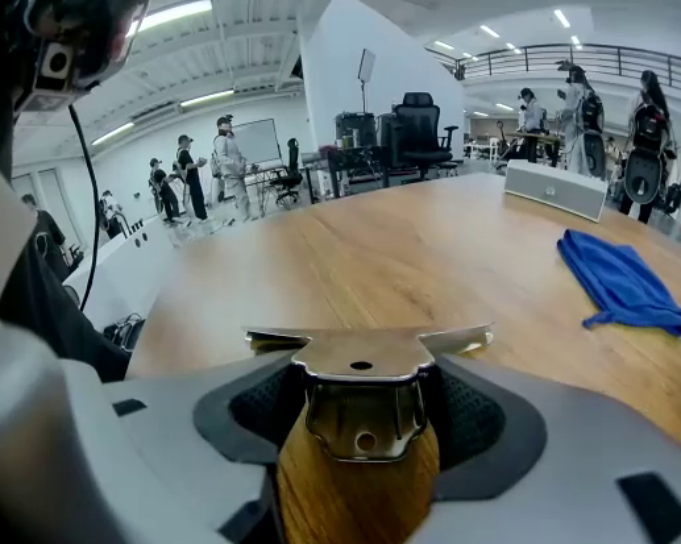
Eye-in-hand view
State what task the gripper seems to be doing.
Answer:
Holding a metal clip-like object over a wooden table
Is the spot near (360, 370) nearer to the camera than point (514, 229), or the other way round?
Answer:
The spot near (360, 370)
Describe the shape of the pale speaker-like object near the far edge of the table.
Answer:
It is a long, low rectangular box.
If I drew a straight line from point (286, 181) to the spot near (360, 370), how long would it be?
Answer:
Roughly 418.2 centimeters
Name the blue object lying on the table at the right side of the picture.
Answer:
It is a crumpled blue cloth.
